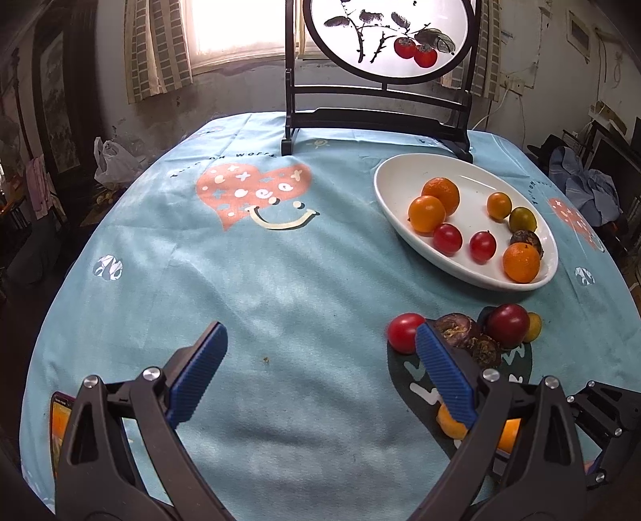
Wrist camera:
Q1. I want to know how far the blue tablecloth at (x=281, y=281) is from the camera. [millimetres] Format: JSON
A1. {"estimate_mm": 206}

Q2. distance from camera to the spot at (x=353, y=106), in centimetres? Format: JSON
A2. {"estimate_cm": 91.3}

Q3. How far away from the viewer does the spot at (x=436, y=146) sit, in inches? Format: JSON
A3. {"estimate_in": 17.8}

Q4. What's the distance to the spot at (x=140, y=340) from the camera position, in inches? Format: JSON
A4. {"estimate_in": 6.2}

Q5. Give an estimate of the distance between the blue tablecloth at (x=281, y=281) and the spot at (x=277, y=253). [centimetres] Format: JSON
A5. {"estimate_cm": 3.3}

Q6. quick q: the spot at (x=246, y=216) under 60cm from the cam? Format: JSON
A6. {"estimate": true}

